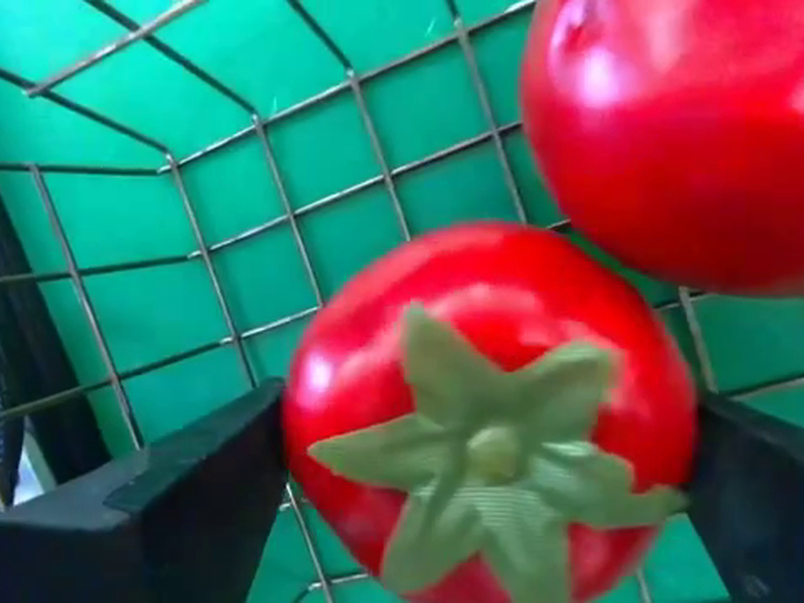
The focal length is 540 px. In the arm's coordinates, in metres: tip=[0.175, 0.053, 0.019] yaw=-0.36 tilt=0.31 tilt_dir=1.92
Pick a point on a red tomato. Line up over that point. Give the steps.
Red tomato: at (493, 402)
Going straight down, the gripper lands at: (478, 401)
Gap right in the picture ≈ 0.005 m
Gap up in the picture ≈ 0.008 m
Picture right, in the arm's axes = (cos(yaw), sin(yaw)) = (cos(-0.36), sin(-0.36)) = (0.936, -0.352)
Picture up, in the arm's axes = (-sin(yaw), cos(yaw)) = (0.352, 0.936)
Move = gap right × picture right + gap up × picture up = 0.005 × (0.936, -0.352) + 0.008 × (0.352, 0.936) = (0.007, 0.006) m
Goal = tip + move = (0.175, 0.053) + (0.007, 0.006) = (0.182, 0.059) m
Length of the move = √(0.007² + 0.006²) = 0.009 m
Already lined up (within 0.02 m)? 0.009 < 0.02, so yes
